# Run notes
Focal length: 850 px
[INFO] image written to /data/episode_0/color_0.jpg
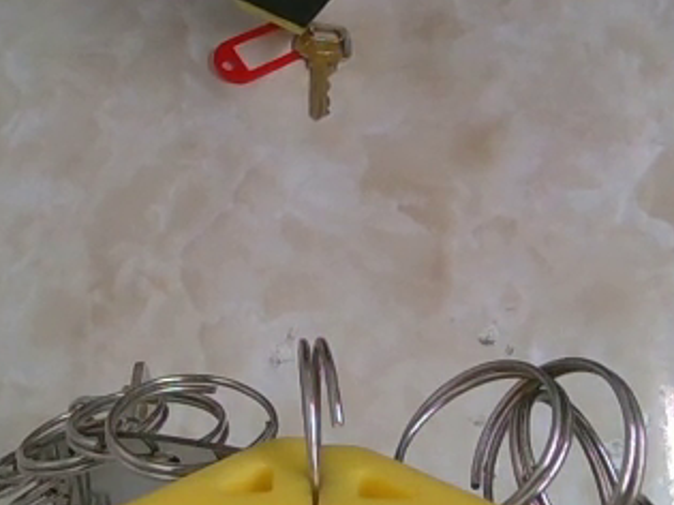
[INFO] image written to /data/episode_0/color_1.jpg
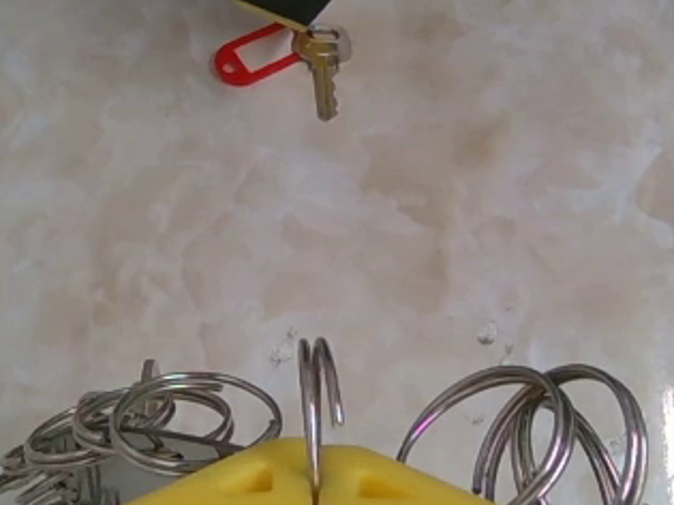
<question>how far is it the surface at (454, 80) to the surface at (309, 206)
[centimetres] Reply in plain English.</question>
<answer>Straight-line distance, the surface at (454, 80) to the surface at (309, 206): 9 centimetres.</answer>
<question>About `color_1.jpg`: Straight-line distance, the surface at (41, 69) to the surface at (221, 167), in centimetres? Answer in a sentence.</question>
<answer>The surface at (41, 69) and the surface at (221, 167) sit about 10 centimetres from each other.</answer>
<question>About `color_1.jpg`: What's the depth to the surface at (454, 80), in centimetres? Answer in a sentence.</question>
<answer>The surface at (454, 80) lies at roughly 36 centimetres from the camera.</answer>
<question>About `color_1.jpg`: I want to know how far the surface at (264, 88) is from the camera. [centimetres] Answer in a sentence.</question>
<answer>The distance between the camera and the surface at (264, 88) comes out to 36 centimetres.</answer>
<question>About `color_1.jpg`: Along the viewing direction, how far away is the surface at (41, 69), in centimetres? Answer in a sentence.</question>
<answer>The estimated depth of the surface at (41, 69) from the camera is 36 centimetres.</answer>
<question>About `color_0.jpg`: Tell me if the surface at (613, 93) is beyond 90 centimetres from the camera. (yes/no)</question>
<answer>No.</answer>
